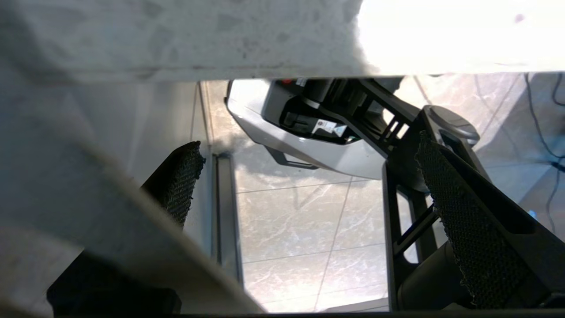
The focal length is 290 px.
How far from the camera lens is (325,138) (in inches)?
38.66

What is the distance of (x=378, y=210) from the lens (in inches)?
71.29

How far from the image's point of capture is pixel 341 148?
101.4cm

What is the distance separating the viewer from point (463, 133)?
1.894 feet
